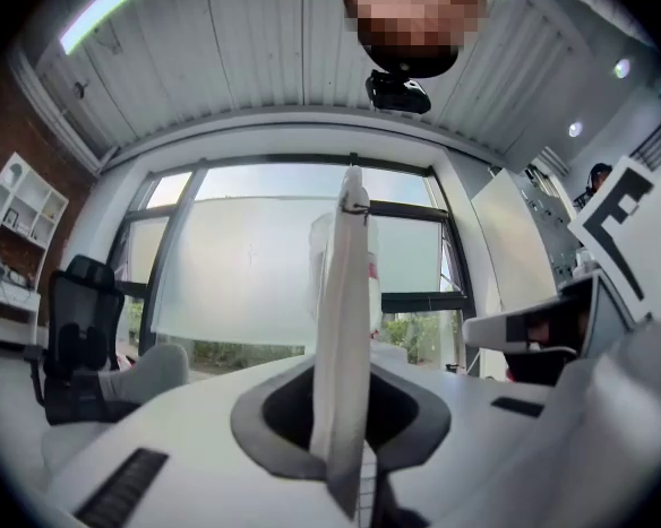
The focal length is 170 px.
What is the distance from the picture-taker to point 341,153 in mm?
1578

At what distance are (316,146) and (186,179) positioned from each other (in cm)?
156.5

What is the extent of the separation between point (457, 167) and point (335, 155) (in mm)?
1235

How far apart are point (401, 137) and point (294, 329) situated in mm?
1941

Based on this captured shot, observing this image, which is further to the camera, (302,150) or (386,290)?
(302,150)

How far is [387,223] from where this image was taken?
1.384m

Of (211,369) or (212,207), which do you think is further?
(212,207)

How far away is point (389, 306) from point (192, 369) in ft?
4.824

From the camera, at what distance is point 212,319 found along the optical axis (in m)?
1.034

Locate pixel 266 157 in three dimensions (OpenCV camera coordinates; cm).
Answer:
(-67.8, -113.3, 157.4)

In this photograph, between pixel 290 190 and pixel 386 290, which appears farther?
pixel 290 190

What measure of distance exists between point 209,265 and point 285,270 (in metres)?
0.626

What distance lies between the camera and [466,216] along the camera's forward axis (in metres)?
1.171

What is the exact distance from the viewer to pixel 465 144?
1.351 meters

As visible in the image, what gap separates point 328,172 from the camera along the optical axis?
1564mm

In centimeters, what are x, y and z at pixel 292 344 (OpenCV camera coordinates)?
(-24.5, 52.0, 102.3)

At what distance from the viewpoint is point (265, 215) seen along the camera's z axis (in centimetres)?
134.4

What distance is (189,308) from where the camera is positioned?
1.046 meters

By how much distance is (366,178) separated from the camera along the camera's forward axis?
1596mm

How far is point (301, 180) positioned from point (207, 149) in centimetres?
114.8

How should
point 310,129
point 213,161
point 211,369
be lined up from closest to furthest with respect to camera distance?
point 211,369 → point 310,129 → point 213,161

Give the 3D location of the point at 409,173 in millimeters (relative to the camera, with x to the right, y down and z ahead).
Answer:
(875, -1014, 1668)

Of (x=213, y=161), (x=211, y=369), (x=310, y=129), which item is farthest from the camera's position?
(x=213, y=161)
